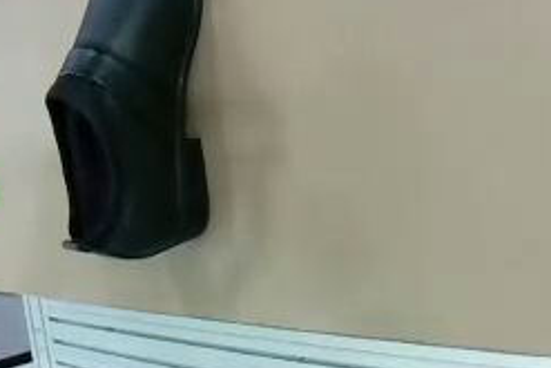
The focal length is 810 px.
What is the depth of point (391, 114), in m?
0.45
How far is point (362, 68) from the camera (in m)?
0.46
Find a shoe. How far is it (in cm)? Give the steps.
Pixel: (137, 192)
Edges: (64, 63), (191, 59)
Apparent size = √((191 − 64)² + (63 − 59)²) = 127 px
Physical size ≈ 8.5 cm
Distance = focal length × physical size / apparent size = 810 × 8.5 / 127 = 54.2 cm
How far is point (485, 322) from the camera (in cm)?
43.5
